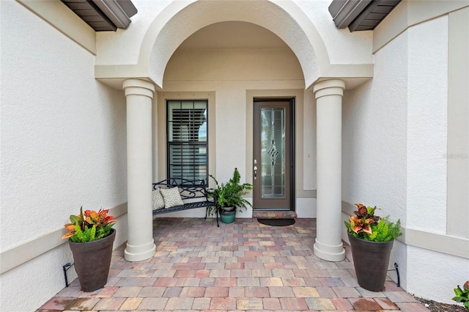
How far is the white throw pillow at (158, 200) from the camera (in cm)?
372.0
